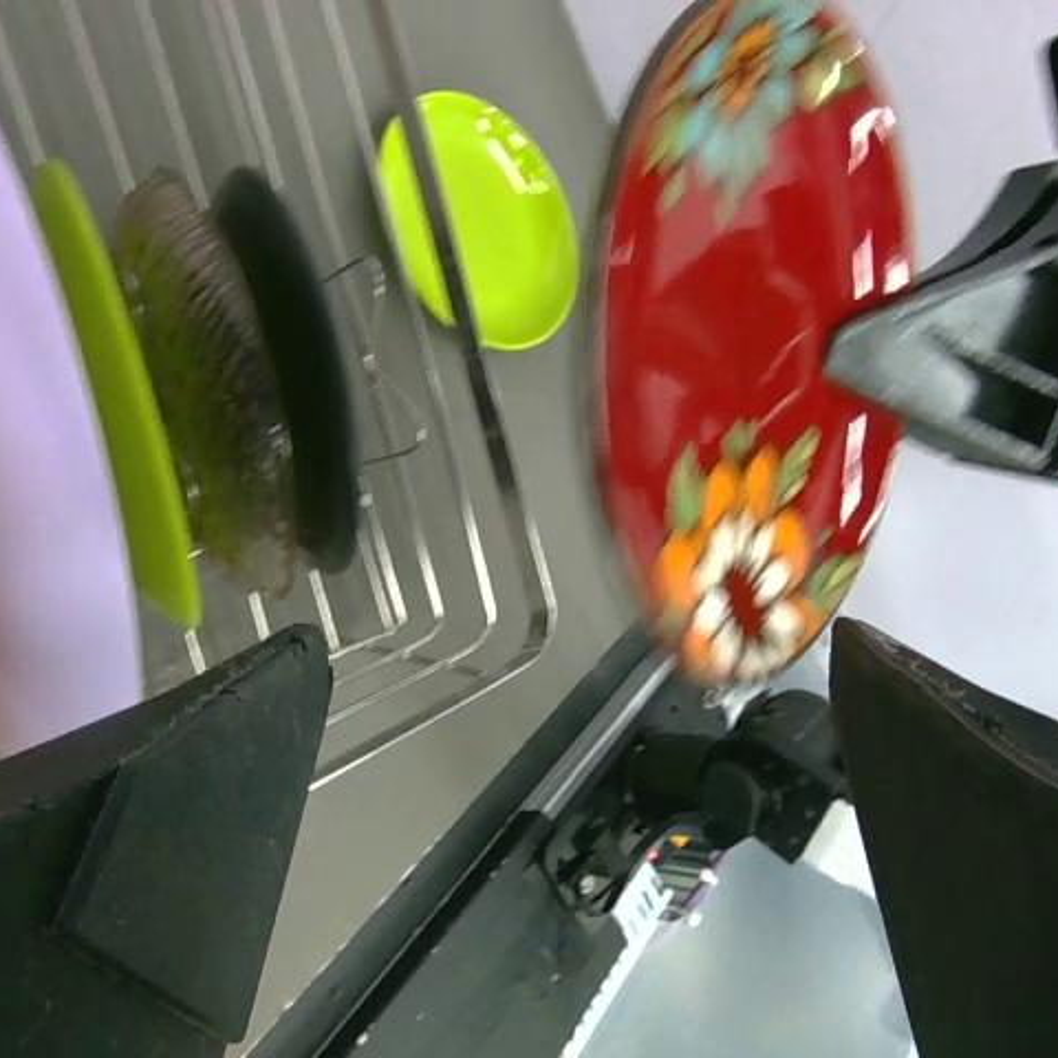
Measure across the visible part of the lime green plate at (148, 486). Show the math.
Physical size ≈ 13.5 cm
Opposite edges: (58, 162), (181, 621)
Size in the image = √((181 − 58)² + (621 − 162)²) = 475 px
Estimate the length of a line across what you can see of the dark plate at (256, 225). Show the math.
Physical size ≈ 13.5 cm
Opposite edges: (247, 168), (350, 560)
Size in the image = √((350 − 247)² + (560 − 168)²) = 405 px
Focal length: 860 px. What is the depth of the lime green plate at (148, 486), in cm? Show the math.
Depth = focal length × physical size / size in the image = 860 × 13.5 / 475 = 24.4 cm
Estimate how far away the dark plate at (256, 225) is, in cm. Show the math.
Depth = focal length × physical size / size in the image = 860 × 13.5 / 405 = 28.7 cm
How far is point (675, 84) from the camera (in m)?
0.165
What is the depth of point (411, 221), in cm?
46.7
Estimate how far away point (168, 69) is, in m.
0.385
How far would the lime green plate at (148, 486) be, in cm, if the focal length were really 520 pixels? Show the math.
Depth = focal length × physical size / size in the image = 520 × 13.5 / 475 = 14.8 cm
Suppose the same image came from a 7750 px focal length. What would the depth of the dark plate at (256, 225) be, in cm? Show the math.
Depth = focal length × physical size / size in the image = 7750 × 13.5 / 405 = 258.3 cm
